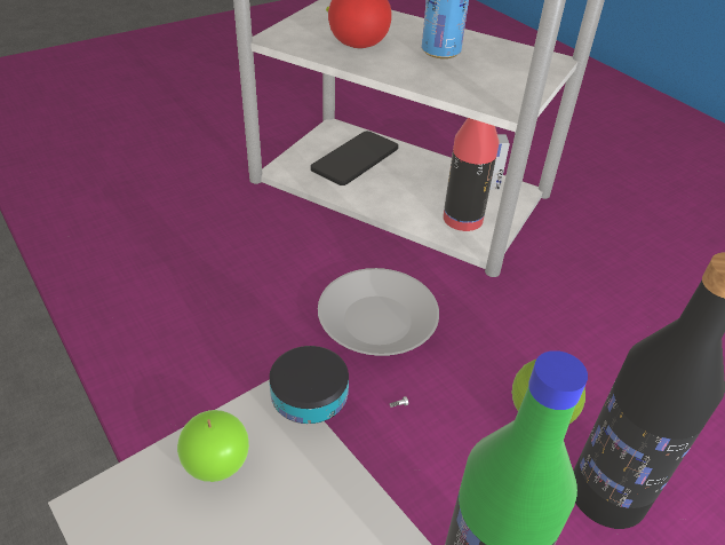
How much distance separates the camera from the plate at pixel (377, 312)? Answer in a sentence.
Answer: The camera depth at the plate at pixel (377, 312) is 82.7 cm.
What's the 3D distance the plate at pixel (377, 312) to the can at pixel (309, 384)? Answer in a sentence.
Answer: The distance from the plate at pixel (377, 312) to the can at pixel (309, 384) is 16.3 cm.
Am I right that the can at pixel (309, 384) is closer to the camera than the bottle at pixel (470, 175), or not?
Answer: yep
how much further back is the spot at pixel (606, 165) compared to the spot at pixel (399, 31)
Answer in a sentence.
Answer: The spot at pixel (606, 165) is farther from the camera than the spot at pixel (399, 31) by 17.6 cm.
How far from the camera would you say the spot at pixel (708, 275) is? Answer in a sentence.
Answer: The spot at pixel (708, 275) lies at roughly 46.3 cm from the camera.
Depth to the phone at pixel (353, 158), please. Answer in a sentence.
Answer: The phone at pixel (353, 158) lies at roughly 105.4 cm from the camera.
For the spot at pixel (294, 152) and the spot at pixel (389, 45), how much farther from the camera is the first? Answer in a sentence.
Answer: The spot at pixel (294, 152) is farther from the camera than the spot at pixel (389, 45) by 18.2 cm.
